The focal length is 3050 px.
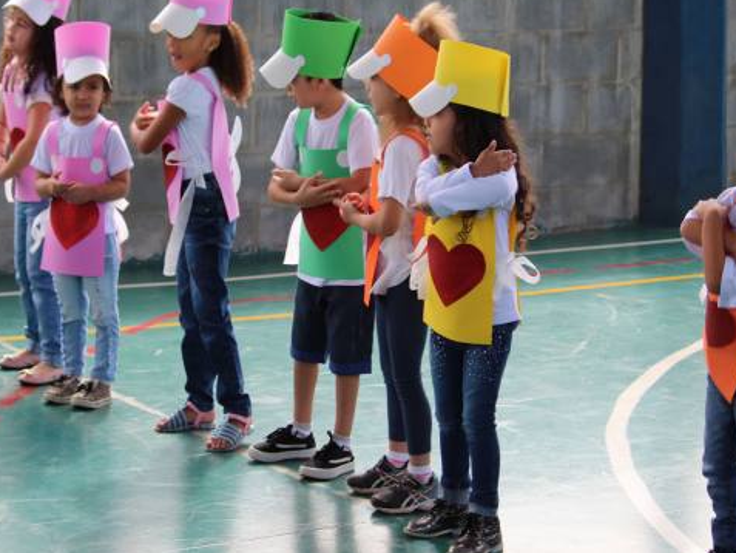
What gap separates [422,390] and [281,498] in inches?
24.4

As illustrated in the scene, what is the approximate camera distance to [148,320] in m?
15.5

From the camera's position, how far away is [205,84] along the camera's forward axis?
11.3 m

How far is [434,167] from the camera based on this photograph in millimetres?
9203

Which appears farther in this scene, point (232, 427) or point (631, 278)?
point (631, 278)

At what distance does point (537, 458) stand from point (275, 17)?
26.2 feet

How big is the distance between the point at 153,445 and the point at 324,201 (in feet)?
4.95

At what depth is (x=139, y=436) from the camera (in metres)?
11.6

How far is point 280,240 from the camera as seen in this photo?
751 inches

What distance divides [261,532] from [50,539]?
2.19 ft

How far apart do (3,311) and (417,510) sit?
6.35m

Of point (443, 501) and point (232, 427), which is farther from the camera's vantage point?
point (232, 427)

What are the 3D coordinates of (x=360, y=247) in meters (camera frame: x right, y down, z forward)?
(-0.03, -0.10, 10.54)

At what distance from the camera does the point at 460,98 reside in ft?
29.6

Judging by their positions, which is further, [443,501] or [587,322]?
[587,322]

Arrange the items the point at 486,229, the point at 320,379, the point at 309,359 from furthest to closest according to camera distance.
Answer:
1. the point at 320,379
2. the point at 309,359
3. the point at 486,229

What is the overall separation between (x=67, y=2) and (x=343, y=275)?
3030 millimetres

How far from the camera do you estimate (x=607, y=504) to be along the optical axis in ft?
32.9

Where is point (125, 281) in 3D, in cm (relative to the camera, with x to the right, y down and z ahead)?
(-139, 3, 1753)

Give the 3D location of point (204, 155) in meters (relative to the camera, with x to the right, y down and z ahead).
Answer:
(-0.60, -0.45, 11.25)

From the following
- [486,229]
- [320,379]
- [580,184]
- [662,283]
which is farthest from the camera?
[580,184]

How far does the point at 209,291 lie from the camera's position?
11.3 meters

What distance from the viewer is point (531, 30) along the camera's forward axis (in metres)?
20.3
